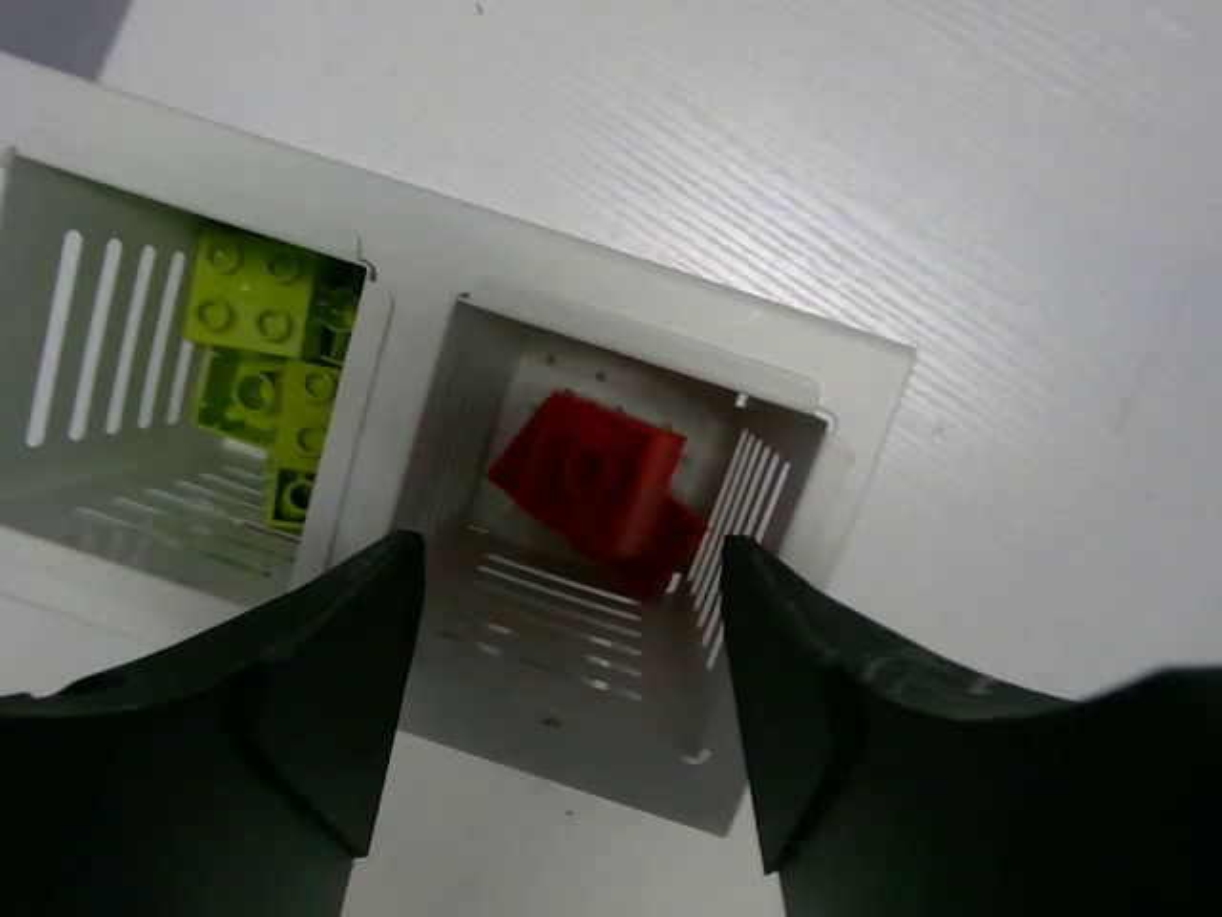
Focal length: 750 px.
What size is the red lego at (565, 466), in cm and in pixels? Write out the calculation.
True size ≈ 5.0 cm
Edge pixels: (510, 444), (661, 504)
Apparent size = √((661 - 510)² + (504 - 444)²) = 162 px
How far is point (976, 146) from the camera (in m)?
0.250
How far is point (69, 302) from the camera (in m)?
0.168
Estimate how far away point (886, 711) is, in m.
0.064
